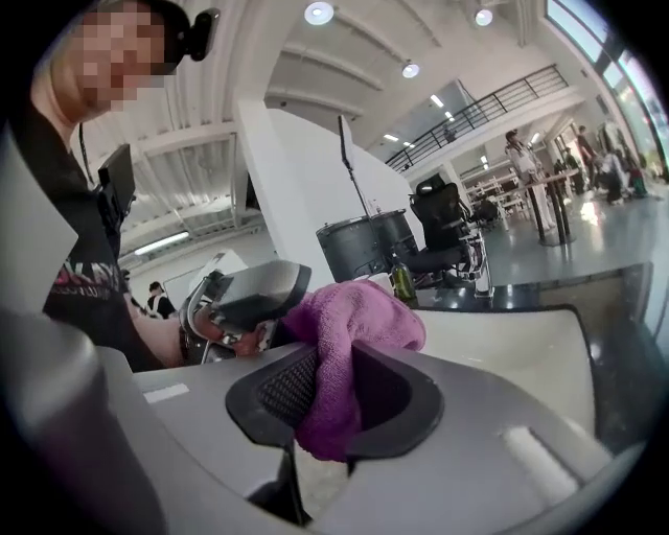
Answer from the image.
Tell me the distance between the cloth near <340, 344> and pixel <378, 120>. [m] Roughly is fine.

6.49 meters

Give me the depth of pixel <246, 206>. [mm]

2856 millimeters, roughly.

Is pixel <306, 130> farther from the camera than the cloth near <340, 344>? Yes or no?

Yes

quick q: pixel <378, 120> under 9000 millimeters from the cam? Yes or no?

Yes

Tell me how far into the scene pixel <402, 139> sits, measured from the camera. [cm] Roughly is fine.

Somewhere near 440 centimeters.

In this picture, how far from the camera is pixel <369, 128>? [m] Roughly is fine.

4.47 meters.

